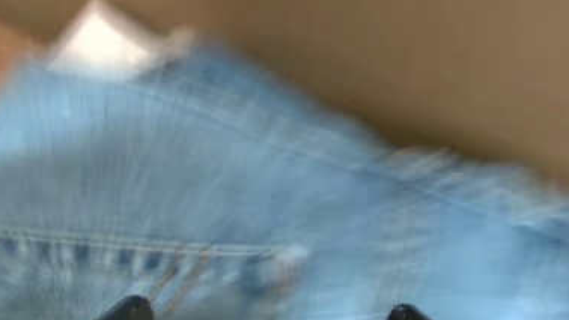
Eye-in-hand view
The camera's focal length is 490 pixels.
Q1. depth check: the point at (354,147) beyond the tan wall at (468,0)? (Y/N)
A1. Y

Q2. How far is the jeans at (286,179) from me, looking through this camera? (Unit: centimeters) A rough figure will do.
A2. The camera is 16 centimeters from the jeans at (286,179).

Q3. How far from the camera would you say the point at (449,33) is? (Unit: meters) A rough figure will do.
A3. I'd say 0.16 meters.

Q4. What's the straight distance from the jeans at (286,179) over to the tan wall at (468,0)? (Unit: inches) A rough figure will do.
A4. 3 inches or so.

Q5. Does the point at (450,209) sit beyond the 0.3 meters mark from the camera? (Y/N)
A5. N

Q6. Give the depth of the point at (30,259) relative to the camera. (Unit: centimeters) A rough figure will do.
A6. That's 15 centimeters.

